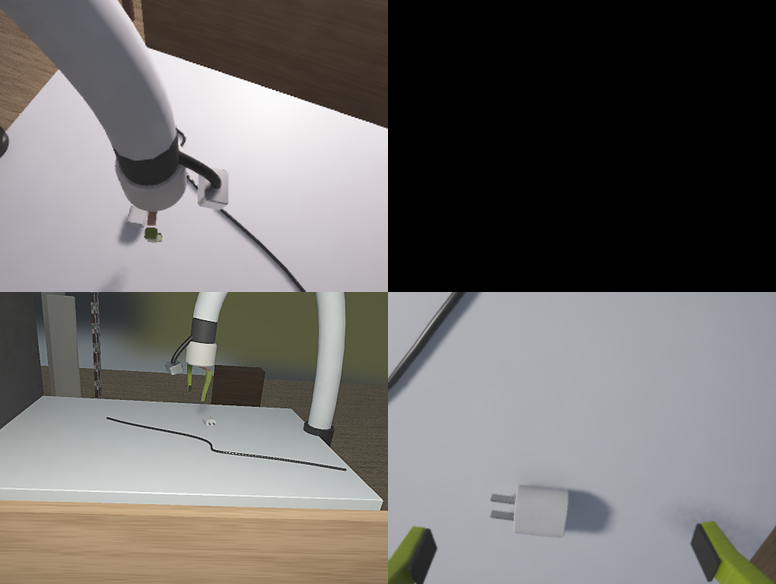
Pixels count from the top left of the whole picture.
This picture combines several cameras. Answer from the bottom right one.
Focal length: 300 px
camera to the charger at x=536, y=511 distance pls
16.7 centimeters
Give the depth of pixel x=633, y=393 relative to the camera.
16.7 centimeters
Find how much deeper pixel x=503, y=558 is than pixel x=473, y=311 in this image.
6.7 centimeters
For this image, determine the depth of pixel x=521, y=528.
17.1 centimeters
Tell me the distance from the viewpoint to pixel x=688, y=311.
15.0 centimeters
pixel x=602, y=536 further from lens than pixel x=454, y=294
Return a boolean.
true
